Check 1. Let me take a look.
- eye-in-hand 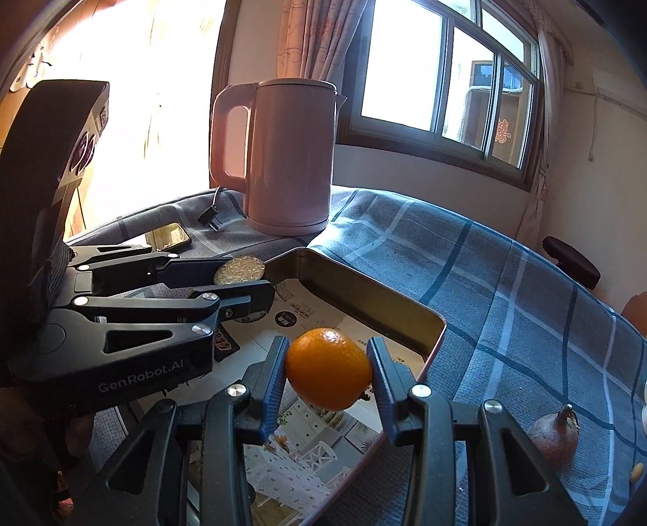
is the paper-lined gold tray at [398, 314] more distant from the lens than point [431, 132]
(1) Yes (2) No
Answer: (2) No
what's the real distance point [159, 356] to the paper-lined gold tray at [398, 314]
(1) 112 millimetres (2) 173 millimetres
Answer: (2) 173 millimetres
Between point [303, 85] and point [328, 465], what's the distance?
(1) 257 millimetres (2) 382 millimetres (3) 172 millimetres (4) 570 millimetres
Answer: (2) 382 millimetres
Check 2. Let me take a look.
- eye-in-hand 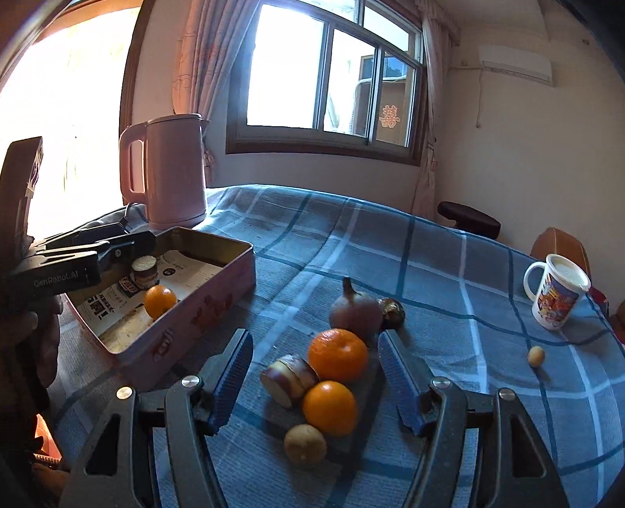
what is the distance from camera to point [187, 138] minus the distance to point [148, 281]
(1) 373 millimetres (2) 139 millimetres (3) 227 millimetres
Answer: (2) 139 millimetres
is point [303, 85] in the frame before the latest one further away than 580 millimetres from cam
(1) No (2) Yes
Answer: (1) No
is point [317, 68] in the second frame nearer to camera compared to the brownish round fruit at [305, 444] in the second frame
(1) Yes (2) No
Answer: (2) No
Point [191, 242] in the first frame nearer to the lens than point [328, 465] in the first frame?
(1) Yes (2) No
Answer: (2) No
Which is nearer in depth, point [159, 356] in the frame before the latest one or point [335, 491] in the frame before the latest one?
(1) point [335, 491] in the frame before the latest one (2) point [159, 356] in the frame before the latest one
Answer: (2) point [159, 356] in the frame before the latest one
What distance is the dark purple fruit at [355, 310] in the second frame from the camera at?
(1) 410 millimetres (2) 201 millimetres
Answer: (2) 201 millimetres
